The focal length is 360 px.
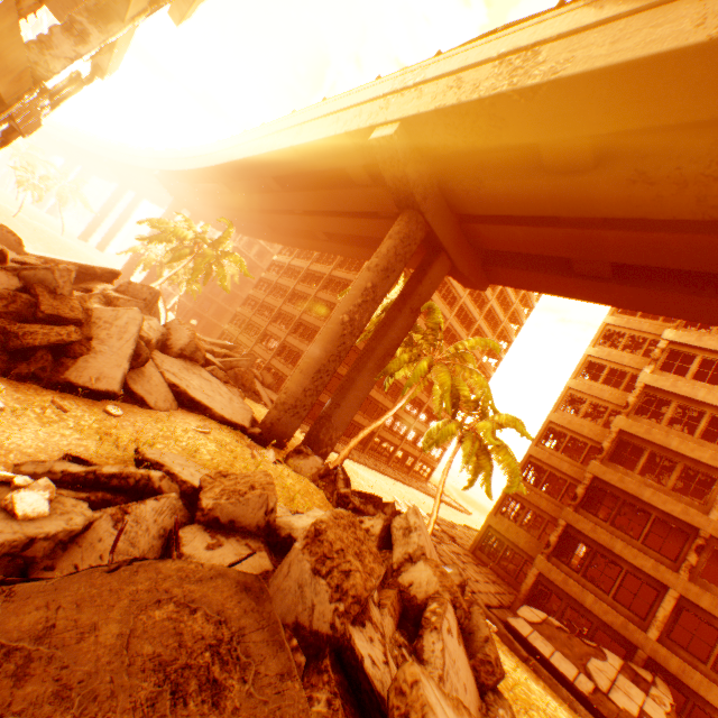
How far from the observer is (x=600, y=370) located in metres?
29.5

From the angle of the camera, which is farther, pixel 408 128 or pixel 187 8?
pixel 408 128

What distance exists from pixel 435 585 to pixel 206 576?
6.23 metres

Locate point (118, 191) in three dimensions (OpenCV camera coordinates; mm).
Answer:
(-43109, -30046, 64312)

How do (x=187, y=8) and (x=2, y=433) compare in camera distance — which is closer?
(x=2, y=433)

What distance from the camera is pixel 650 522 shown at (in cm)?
1777

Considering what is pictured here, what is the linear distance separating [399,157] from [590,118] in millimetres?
7458

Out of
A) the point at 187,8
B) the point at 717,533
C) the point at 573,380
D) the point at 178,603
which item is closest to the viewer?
the point at 178,603

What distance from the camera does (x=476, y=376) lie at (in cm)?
1955

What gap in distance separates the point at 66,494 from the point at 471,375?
57.6ft

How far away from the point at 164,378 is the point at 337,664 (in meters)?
12.2

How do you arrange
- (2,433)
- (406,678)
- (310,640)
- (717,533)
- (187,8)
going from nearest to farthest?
(406,678) < (310,640) < (2,433) < (187,8) < (717,533)

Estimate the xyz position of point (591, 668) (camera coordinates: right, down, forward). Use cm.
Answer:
(939, 1246, 1448)

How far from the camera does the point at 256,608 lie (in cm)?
288

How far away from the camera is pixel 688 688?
14.8 metres

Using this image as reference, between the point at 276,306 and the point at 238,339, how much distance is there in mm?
7050

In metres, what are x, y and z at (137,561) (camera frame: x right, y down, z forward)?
(-1.86, 1.70, 3.02)

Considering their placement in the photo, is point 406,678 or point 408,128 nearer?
point 406,678

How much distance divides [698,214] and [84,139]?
92.0 meters

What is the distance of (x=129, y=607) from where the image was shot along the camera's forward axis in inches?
103

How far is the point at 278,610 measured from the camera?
4.56 meters

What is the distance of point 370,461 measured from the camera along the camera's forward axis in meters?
36.5

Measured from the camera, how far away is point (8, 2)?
4.18 meters
